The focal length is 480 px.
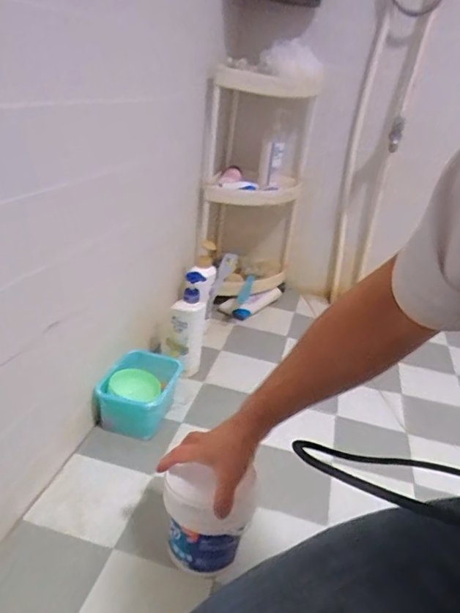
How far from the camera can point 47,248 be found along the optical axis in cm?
65.8

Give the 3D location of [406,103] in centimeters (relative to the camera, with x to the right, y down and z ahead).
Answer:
(47.8, -54.9, 130.1)

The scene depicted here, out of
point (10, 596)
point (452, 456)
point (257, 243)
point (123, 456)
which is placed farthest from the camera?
point (257, 243)

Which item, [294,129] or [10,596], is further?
[294,129]

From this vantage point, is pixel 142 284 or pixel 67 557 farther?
pixel 142 284

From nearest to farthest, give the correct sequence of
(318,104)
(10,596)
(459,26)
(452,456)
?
(10,596), (452,456), (459,26), (318,104)

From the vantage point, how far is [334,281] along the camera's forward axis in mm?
1564

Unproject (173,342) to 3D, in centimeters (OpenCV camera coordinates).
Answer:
(-12.7, 8.1, 108.1)

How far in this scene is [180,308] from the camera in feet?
3.480

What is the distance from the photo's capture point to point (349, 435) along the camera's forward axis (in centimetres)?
102.3

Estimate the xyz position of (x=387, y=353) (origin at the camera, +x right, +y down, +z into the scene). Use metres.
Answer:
(0.163, 0.049, 0.499)

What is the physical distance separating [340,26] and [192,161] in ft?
1.794

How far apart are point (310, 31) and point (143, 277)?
0.798m

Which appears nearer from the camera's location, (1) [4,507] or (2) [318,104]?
(1) [4,507]

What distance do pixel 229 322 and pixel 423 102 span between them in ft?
2.602

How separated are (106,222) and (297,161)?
782 mm

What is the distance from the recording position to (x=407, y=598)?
0.335m

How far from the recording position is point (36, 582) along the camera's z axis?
0.644 m

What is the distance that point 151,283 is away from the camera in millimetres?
1117

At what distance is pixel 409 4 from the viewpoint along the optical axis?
3.979 ft

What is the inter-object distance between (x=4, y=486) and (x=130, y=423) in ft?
0.929

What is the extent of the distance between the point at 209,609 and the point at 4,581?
42.2cm

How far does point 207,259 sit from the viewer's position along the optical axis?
1261 mm
